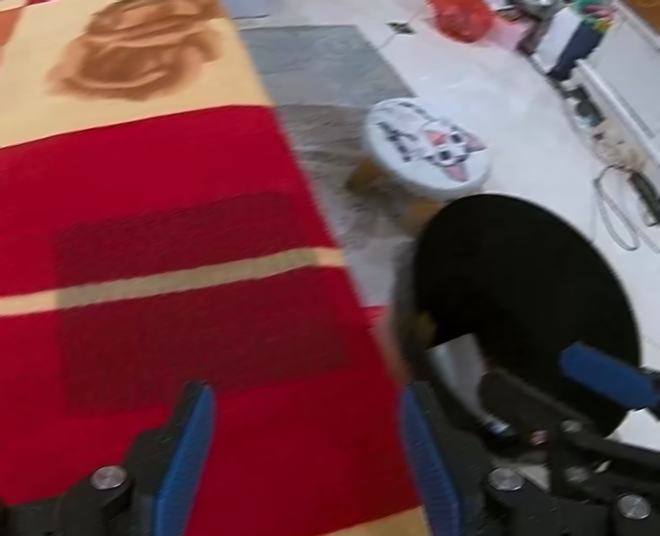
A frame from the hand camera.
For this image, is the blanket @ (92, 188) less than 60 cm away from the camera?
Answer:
Yes.
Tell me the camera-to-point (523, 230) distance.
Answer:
35.2 cm.
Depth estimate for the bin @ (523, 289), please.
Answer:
38.5 cm.
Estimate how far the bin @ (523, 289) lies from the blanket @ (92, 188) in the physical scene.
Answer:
35.6 cm.
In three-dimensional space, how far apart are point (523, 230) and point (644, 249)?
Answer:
111.2 cm.
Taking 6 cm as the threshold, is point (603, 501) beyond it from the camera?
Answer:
Yes.
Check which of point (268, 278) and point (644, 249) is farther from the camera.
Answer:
Point (644, 249).
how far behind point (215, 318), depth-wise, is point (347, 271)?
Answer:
3.5 cm.
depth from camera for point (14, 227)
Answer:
21.9 cm.
